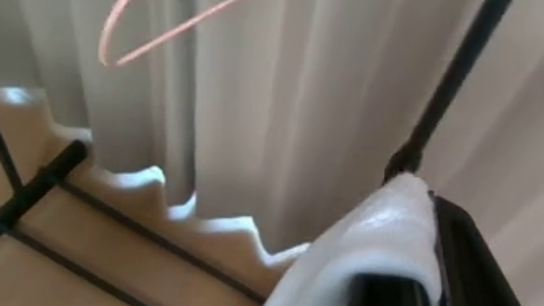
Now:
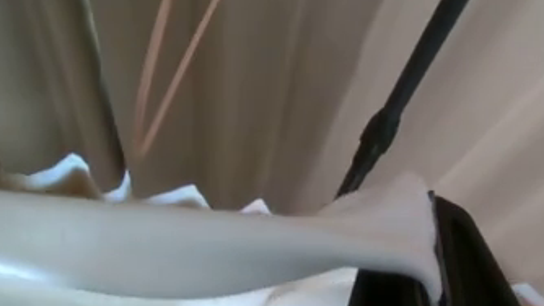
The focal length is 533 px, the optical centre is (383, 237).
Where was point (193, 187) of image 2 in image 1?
[250, 220]
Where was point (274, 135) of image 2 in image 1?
[332, 183]
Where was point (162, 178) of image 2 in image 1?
[224, 203]
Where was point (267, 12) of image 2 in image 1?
[342, 61]
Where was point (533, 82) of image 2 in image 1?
out of view
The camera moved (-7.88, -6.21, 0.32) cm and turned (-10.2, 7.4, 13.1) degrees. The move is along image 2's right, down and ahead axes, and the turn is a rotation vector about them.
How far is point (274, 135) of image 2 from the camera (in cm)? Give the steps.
Match in image 1: (332, 183)
Lens distortion: small
Corrected for the turn = (332, 183) rotated by (10.2, -7.4, -13.1) degrees = (236, 105)
Disparity in x = 236 - 274 = -38 px
Pixels from centre = 236 - 383 = -147 px
Depth = (focal length × move right - pixels from centre × move ahead) / disparity = (533 × (-7.88) - (-147) × 0.32) / (-38) = (-4200.04 - (-47.04)) / (-38) = -4153 / (-38) = 109.3 cm
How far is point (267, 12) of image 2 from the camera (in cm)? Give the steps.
Match in image 1: (342, 61)
Lens distortion: small
Corrected for the turn = (342, 61) rotated by (10.2, -7.4, -13.1) degrees = (211, -33)
Disparity in x = 211 - 267 = -56 px
Pixels from centre = 211 - 383 = -172 px
Depth = (focal length × move right - pixels from centre × move ahead) / disparity = (533 × (-7.88) - (-172) × 0.32) / (-56) = (-4200.04 - (-55.04)) / (-56) = -4145 / (-56) = 74.0 cm
